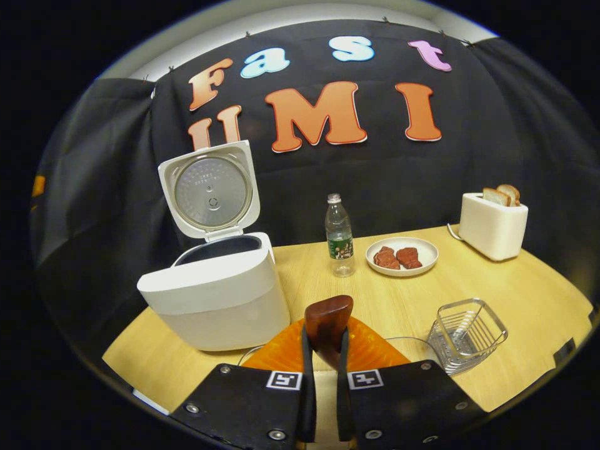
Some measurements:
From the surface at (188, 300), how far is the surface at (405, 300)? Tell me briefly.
roughly 36.1 centimetres
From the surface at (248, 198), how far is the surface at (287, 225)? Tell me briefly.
roughly 35.8 centimetres
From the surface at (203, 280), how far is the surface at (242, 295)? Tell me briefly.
roughly 5.4 centimetres
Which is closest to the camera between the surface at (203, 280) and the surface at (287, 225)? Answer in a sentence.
The surface at (203, 280) is nearer.
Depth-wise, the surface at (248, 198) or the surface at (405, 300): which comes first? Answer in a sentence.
The closer one is the surface at (405, 300).
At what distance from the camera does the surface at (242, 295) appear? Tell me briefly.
About 23.3 centimetres.
